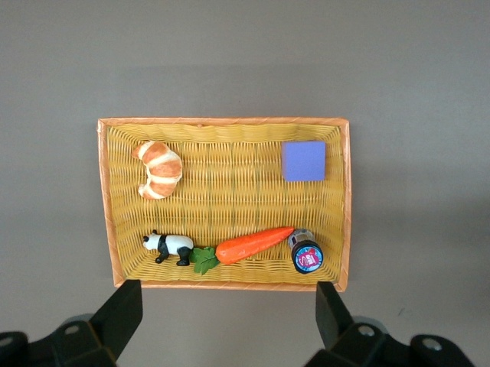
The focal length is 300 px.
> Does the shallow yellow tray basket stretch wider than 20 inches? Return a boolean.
false
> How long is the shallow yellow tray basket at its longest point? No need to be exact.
about 16 inches
